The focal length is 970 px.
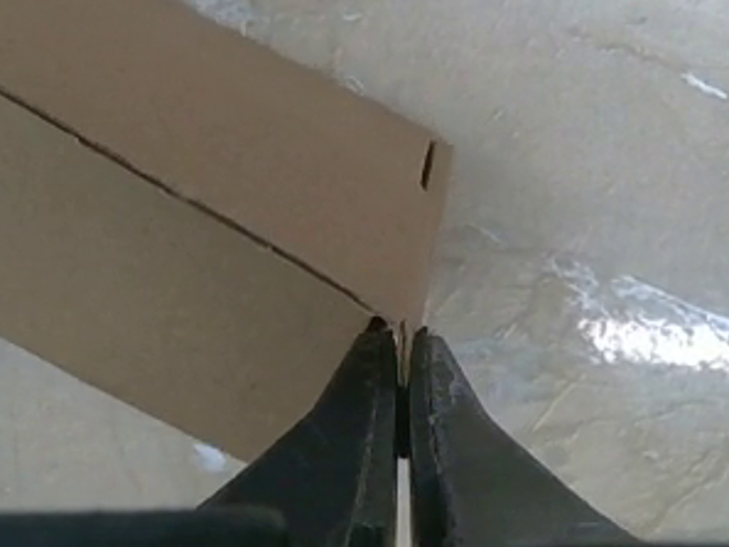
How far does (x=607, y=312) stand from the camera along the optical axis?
10.18 inches

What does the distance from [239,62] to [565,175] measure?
89mm

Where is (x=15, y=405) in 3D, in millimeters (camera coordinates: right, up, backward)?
(-98, -37, -277)

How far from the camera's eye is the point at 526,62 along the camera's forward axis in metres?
0.245

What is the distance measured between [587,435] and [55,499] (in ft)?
0.501

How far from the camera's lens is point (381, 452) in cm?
9.9

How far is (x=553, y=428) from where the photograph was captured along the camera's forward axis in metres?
0.267

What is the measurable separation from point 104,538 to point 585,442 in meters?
0.246

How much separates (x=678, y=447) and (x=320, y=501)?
20.6 centimetres

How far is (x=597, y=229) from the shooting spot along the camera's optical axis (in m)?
0.253

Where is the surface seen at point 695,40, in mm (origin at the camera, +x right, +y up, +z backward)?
(85, 59, -240)

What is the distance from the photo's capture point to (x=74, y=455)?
0.280 meters

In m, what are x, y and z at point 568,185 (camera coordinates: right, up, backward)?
(0.054, 0.023, -0.251)

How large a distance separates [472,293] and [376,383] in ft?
0.470

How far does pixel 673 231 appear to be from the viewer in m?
0.252

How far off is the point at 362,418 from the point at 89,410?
18.8 centimetres

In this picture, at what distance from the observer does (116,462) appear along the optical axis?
0.917ft

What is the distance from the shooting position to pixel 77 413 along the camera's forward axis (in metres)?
0.277
